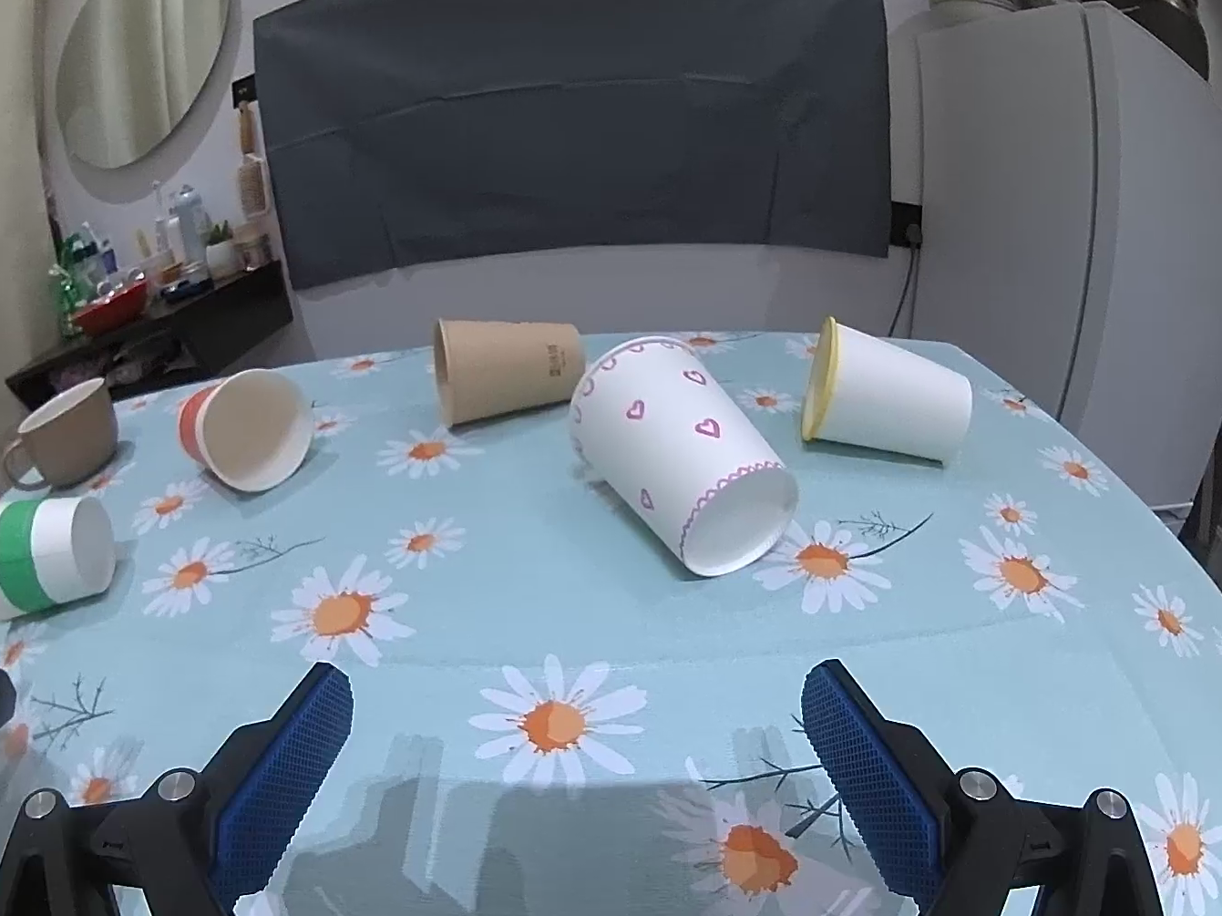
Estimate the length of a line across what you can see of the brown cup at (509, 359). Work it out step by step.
Physical span ≈ 5.7 cm
Endpoints: (509, 322), (509, 415)
Span in the image = 415 − 322 = 93 px
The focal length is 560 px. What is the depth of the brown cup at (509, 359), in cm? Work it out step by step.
Distance = focal length × physical span / span in the image = 560 × 5.7 / 93 = 34.3 cm
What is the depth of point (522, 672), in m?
0.187
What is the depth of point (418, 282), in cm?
95.6
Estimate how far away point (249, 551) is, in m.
0.254
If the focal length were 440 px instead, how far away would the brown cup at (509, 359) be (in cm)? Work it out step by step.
Distance = focal length × physical span / span in the image = 440 × 5.7 / 93 = 27.0 cm
